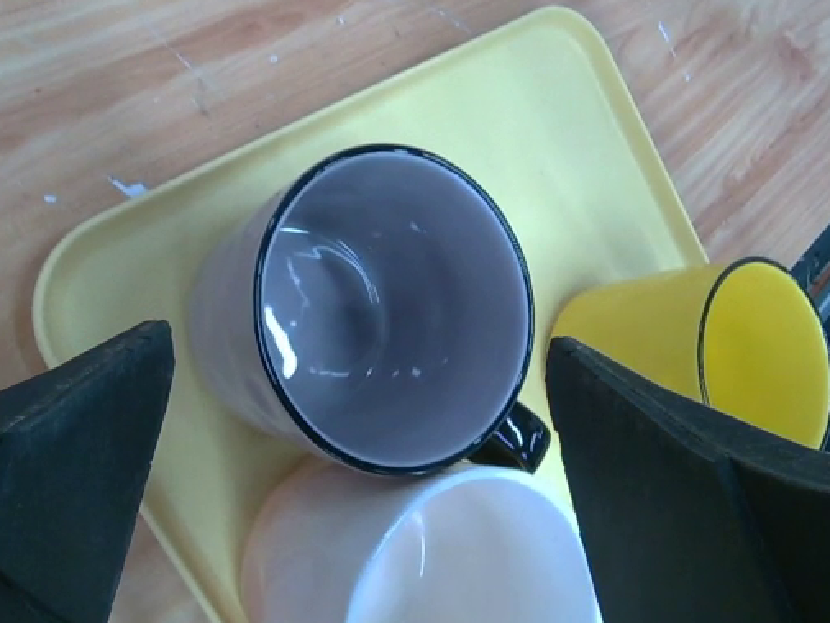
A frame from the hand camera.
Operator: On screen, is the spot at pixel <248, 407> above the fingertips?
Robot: no
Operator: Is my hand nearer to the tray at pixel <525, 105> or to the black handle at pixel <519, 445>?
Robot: the black handle
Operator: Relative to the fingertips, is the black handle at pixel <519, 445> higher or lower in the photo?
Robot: lower
